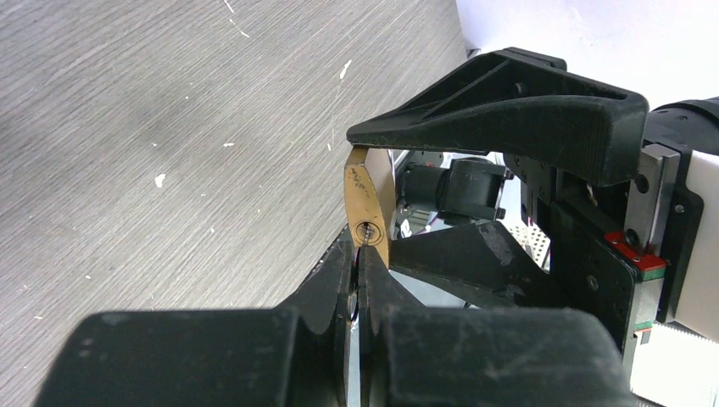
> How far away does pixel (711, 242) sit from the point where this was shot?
About 10.0 centimeters from the camera.
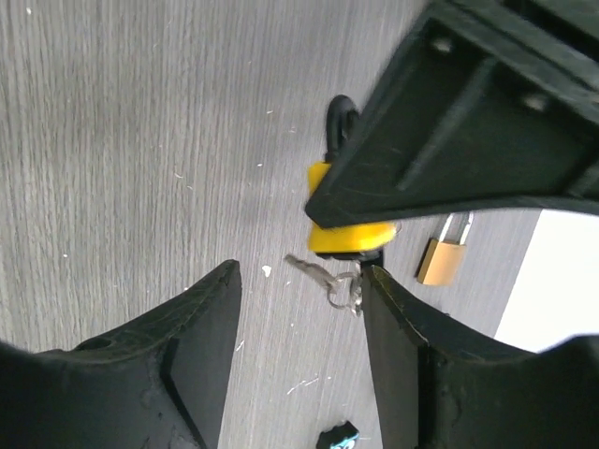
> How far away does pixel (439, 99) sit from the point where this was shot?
About 12.1 centimeters from the camera.
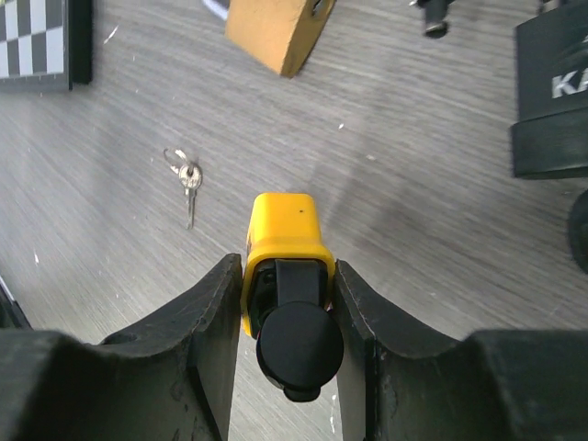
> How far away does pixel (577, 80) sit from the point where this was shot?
About 10.8 centimeters from the camera.
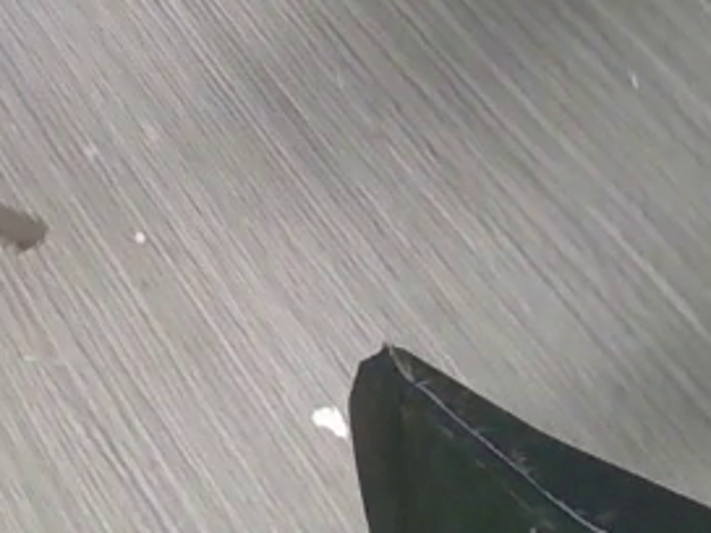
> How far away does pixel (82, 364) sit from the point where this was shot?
About 35.6 centimeters from the camera.
